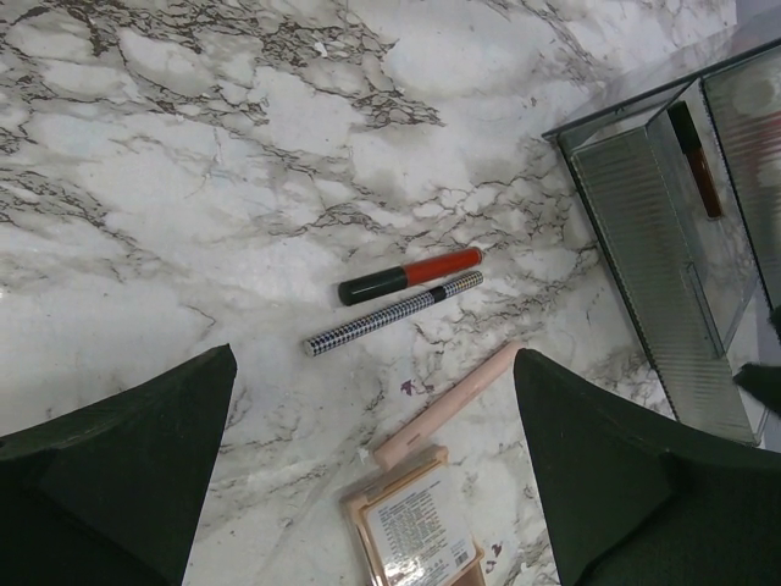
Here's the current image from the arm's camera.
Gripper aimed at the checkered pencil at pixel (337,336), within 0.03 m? No.
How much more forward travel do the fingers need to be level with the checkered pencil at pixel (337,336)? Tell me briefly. The approach-axis offset between the TCP and the checkered pencil at pixel (337,336) is 0.06 m.
